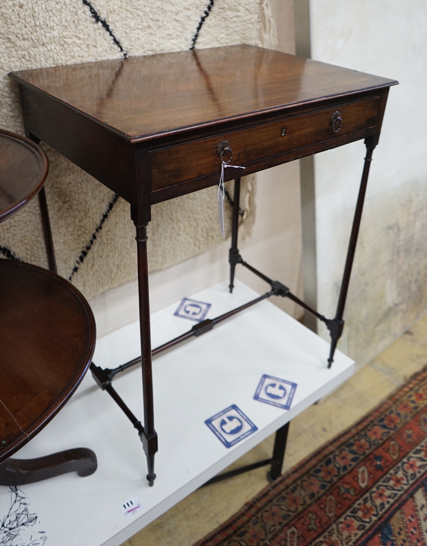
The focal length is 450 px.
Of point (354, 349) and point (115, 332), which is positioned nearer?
point (115, 332)

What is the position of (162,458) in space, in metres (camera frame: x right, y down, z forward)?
(-0.11, 0.42, 1.03)

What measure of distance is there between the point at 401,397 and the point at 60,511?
50.1 inches

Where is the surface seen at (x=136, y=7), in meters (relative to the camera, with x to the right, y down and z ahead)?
(-0.17, -0.59, 1.01)

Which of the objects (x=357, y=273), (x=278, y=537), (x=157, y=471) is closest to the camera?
(x=157, y=471)

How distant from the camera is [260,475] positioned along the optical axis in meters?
1.43

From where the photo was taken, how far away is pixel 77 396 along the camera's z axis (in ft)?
3.83

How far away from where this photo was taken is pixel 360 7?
50.1 inches

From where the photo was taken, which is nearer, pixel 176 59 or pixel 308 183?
pixel 176 59

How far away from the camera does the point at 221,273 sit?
1607 mm

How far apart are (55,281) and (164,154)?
38cm

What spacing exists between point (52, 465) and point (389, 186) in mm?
1369

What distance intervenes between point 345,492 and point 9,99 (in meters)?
1.37

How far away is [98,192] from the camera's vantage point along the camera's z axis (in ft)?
3.70

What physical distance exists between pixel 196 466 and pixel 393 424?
2.89 feet

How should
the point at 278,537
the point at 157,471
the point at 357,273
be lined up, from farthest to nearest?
the point at 357,273, the point at 278,537, the point at 157,471

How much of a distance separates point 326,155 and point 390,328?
883mm

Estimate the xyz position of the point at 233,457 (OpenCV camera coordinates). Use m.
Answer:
(0.05, 0.43, 1.06)

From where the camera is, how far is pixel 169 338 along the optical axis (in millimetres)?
1353

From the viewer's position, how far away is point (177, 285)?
148 centimetres

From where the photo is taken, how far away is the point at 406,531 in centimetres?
127

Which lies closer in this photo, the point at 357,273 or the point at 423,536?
the point at 423,536

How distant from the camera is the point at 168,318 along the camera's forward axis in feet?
4.74
